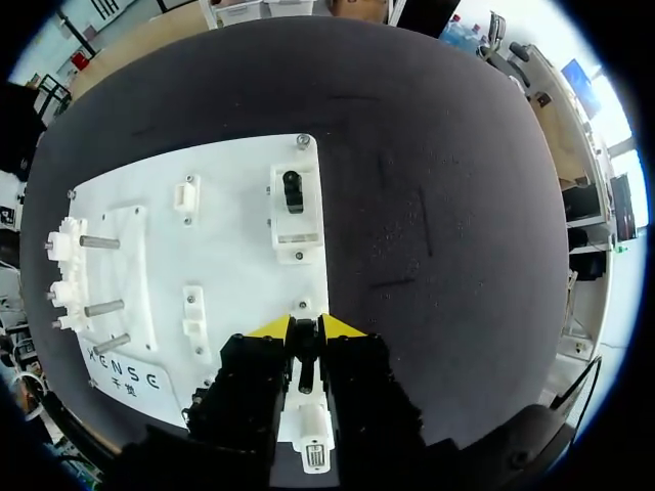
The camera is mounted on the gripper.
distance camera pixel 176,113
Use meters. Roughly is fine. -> 0.15
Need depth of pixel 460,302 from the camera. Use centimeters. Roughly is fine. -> 15
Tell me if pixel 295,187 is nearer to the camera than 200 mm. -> Yes
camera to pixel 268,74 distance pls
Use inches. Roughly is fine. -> 6
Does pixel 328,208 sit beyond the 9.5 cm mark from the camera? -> Yes
